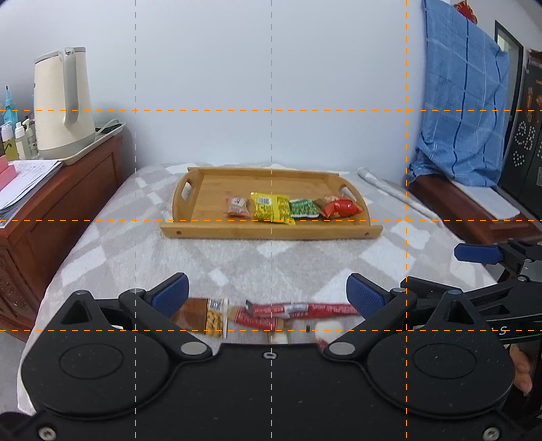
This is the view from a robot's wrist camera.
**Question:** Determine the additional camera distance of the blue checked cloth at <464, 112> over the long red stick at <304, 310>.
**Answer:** Around 326 millimeters

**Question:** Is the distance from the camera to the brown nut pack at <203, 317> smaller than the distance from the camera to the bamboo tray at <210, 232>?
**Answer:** Yes

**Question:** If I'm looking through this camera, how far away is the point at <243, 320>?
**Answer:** Around 273 millimeters

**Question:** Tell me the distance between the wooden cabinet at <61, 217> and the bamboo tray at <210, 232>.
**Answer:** Around 318 millimeters

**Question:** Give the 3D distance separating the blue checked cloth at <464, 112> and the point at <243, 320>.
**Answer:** Around 902 millimeters

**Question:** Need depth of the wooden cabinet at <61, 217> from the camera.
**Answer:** Around 374 millimeters

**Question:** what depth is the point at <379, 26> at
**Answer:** Around 552 millimeters

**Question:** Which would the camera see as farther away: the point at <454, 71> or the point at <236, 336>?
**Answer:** The point at <454, 71>

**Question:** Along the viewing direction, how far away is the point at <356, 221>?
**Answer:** Around 460 millimeters

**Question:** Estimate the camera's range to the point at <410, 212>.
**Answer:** Around 562 millimeters

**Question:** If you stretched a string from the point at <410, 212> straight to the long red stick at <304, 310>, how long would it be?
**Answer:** Around 431 millimeters

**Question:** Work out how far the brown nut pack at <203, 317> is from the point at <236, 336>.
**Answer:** Around 45 millimeters

